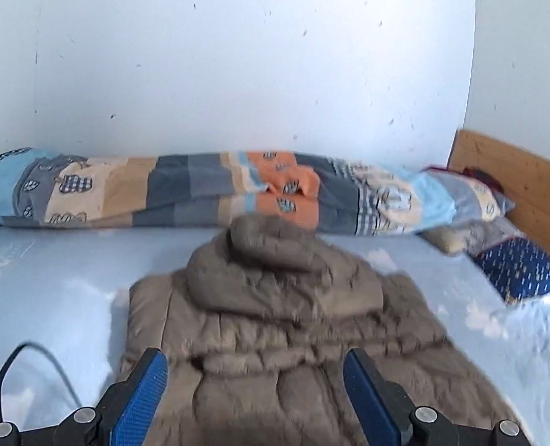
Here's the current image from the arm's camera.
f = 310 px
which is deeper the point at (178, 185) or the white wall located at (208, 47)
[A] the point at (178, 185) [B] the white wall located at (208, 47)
B
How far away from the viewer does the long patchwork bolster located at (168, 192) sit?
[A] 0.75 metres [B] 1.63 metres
A
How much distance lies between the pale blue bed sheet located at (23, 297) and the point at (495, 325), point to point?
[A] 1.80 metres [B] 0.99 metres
B
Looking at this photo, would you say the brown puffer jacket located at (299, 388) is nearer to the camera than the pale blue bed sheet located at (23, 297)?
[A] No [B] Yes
B
